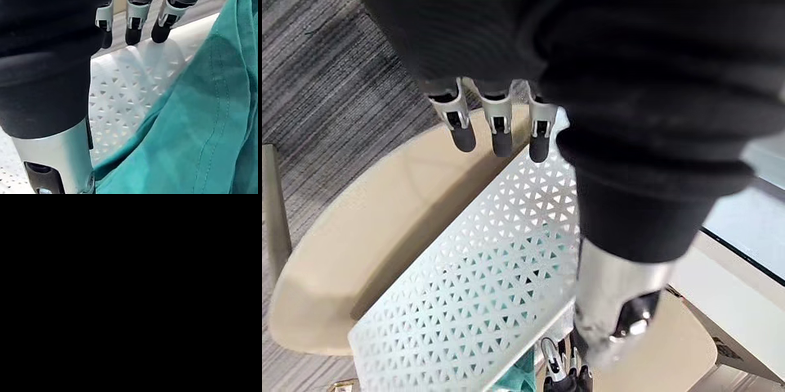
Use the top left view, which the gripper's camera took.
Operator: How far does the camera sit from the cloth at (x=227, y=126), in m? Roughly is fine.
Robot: Roughly 0.14m
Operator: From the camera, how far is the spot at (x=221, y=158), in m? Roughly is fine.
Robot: Roughly 0.14m
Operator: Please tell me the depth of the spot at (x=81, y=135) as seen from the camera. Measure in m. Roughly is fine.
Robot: Roughly 0.06m
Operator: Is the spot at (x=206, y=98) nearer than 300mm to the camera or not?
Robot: Yes
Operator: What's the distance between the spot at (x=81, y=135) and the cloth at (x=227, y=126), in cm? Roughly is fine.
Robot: Roughly 11cm
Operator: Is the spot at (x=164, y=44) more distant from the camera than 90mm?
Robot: Yes
